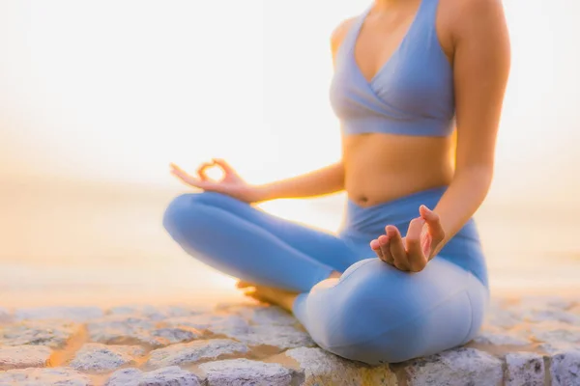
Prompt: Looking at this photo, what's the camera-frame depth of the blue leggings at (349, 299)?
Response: 172.2 cm

